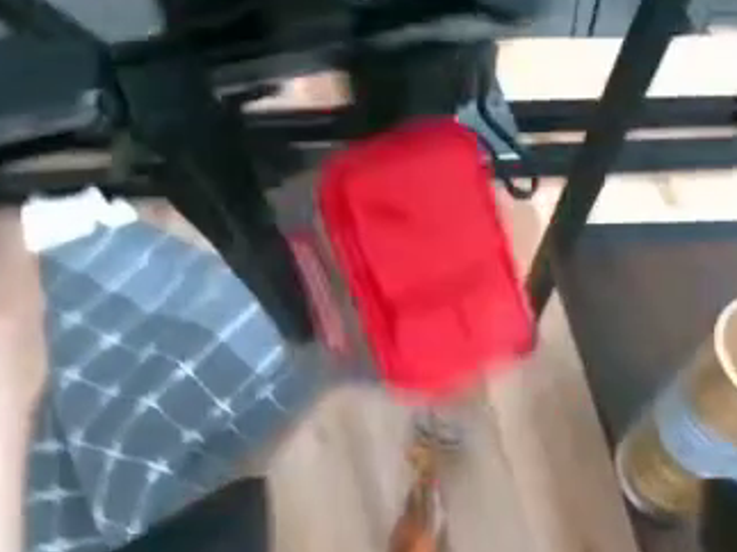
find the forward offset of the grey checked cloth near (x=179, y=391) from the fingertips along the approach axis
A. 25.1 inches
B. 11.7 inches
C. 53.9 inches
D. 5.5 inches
B. 11.7 inches

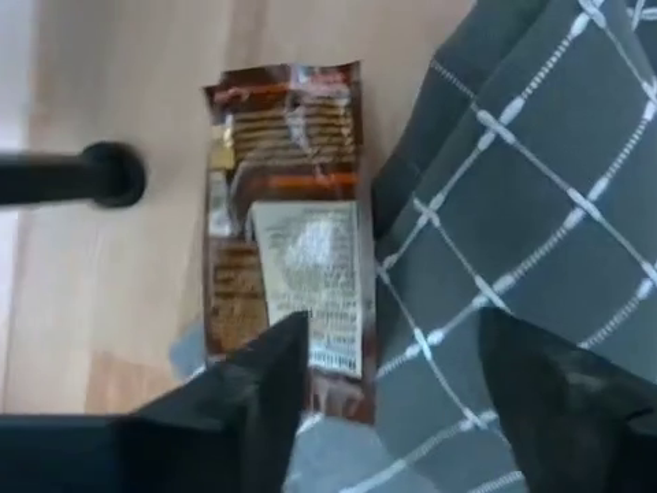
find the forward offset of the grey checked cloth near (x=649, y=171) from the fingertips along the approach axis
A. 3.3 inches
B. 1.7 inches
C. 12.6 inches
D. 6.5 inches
B. 1.7 inches

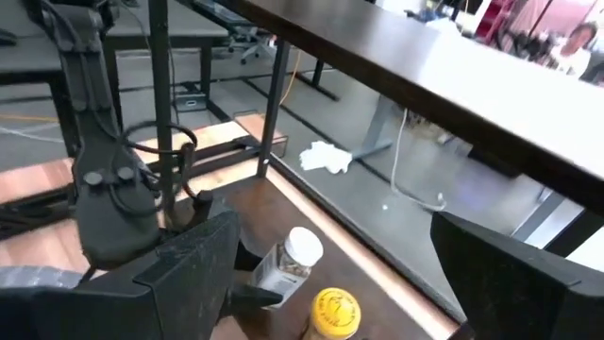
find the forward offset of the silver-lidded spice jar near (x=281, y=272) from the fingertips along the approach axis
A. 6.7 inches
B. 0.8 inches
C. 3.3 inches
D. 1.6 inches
A. 6.7 inches

